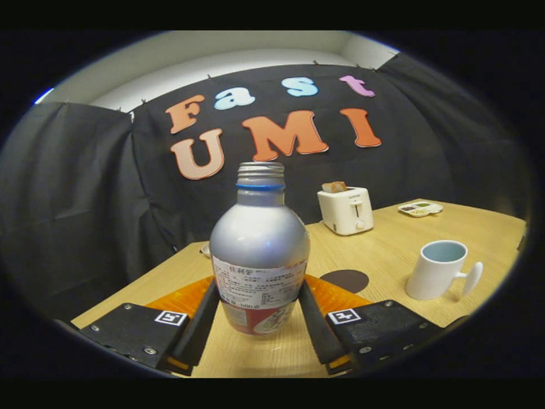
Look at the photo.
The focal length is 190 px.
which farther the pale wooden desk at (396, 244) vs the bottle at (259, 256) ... the pale wooden desk
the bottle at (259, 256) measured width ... 6.0 centimeters
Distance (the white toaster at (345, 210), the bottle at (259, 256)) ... 51.0 centimeters
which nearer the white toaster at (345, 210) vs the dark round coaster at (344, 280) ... the dark round coaster
